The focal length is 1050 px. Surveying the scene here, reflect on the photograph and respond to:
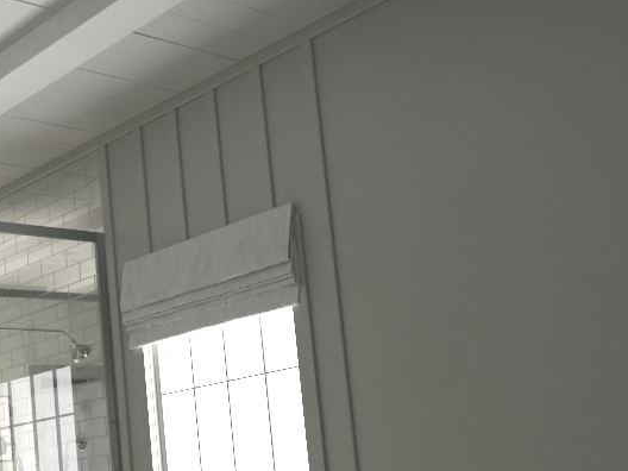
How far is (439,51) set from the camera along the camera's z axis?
11.2ft

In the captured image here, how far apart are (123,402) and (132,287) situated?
1.64 feet

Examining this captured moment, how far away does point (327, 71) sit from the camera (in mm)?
3764

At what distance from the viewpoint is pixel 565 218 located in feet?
9.95

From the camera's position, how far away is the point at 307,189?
378cm

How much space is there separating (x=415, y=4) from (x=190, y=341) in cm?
162

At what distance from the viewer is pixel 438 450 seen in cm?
326

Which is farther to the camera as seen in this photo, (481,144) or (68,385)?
(68,385)

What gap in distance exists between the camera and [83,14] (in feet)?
11.2

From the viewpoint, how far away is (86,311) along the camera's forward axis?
4538 millimetres

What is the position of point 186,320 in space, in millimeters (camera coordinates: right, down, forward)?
(-507, 337, 4147)

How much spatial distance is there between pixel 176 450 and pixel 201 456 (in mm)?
159

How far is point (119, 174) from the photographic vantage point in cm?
461

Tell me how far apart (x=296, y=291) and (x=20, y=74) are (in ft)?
4.03

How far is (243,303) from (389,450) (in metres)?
0.86

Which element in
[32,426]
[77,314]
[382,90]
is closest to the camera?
[382,90]

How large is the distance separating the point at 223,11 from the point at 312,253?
88 cm

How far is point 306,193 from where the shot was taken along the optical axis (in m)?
3.78

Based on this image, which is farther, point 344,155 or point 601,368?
point 344,155

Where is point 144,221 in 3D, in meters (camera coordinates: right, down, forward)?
(-0.71, -0.06, 4.43)

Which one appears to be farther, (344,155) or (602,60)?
(344,155)

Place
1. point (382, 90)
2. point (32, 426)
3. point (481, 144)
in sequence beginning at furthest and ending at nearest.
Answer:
1. point (32, 426)
2. point (382, 90)
3. point (481, 144)

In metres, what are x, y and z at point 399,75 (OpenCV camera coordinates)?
(0.28, -0.52, 3.53)
